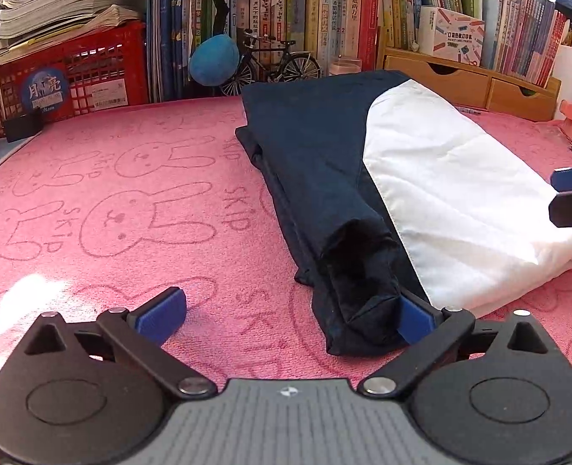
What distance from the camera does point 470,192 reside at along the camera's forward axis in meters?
0.179

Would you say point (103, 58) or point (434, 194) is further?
point (103, 58)

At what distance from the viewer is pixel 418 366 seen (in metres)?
0.065

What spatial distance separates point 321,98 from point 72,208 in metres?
0.224

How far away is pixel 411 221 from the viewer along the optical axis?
0.166 m

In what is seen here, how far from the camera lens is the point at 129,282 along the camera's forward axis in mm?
160

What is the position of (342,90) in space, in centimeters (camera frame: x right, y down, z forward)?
(5.0, -12.6, 25.6)

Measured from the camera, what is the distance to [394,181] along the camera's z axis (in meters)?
0.183

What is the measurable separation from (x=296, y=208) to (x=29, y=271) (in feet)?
0.593

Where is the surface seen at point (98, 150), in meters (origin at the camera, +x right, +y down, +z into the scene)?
(-0.209, -0.088, 0.296)

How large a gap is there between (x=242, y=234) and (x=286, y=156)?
57mm

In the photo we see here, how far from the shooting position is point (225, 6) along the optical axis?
356 mm

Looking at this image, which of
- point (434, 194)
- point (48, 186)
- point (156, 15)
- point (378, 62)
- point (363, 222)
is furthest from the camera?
point (378, 62)

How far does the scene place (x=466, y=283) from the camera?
0.450ft

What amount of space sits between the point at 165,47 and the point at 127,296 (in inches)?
14.93

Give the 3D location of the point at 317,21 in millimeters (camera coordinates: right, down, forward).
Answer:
(52, -343, 429)

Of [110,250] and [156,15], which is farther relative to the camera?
[156,15]

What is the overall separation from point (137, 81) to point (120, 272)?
1.132 ft

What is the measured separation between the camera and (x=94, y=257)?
0.173 metres

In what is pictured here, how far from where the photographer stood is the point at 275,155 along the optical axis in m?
0.181

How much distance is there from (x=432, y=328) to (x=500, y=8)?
0.660 m

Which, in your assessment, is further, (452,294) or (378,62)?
(378,62)

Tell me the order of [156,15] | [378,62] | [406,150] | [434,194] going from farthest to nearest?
[378,62], [156,15], [406,150], [434,194]
